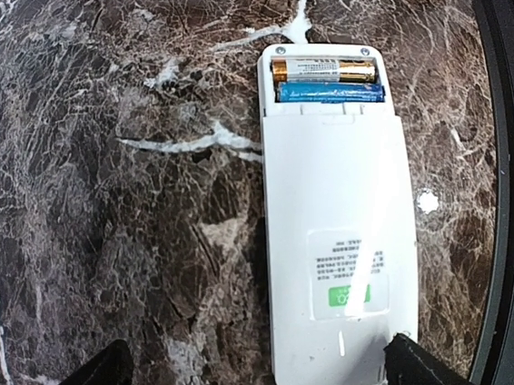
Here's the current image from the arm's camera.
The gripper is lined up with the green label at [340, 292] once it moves 27 mm to the right and 16 mm up.
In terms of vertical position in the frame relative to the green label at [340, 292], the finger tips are further down.
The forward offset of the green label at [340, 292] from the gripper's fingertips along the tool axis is 14 mm.
